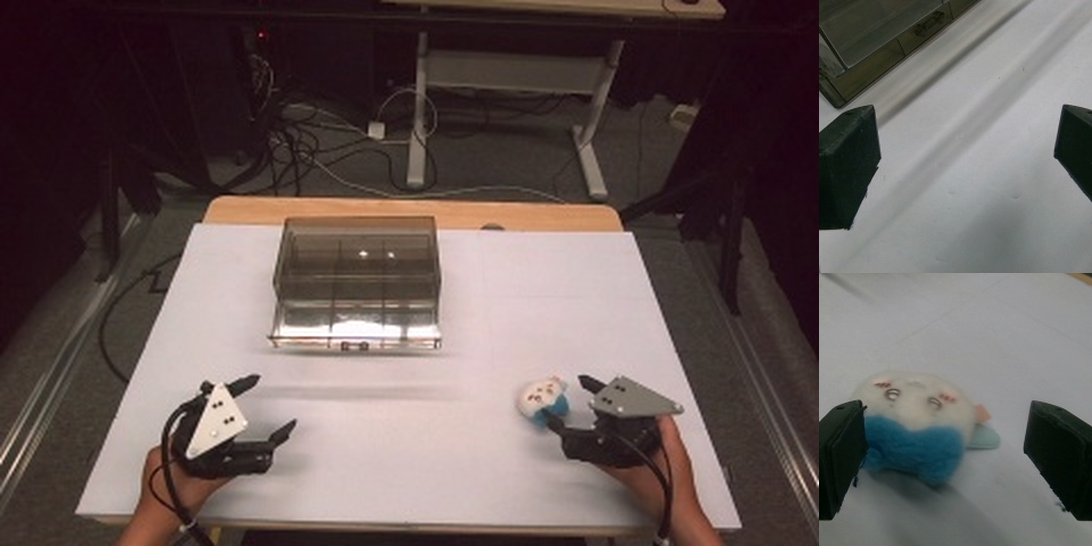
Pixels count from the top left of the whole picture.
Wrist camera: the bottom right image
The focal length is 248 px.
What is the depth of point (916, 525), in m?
0.117
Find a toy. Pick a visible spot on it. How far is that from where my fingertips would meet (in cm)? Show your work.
Where the fingertips would meet: at (944, 423), depth: about 11.2 cm
Toy: at (917, 428), depth: about 11.2 cm
Ahead = object depth - fingertip depth = 11.2 - 11.2 = 0.0 cm
Right of the fingertips: about -1.2 cm
Down from the fingertips: about 0.2 cm
Total distance = sqrt(ahead^2 + right^2 + down^2) = sqrt(0.0^2 + (-1.2)^2 + 0.2^2) = 1.2 cm
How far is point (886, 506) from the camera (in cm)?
12.0
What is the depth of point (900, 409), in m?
0.115
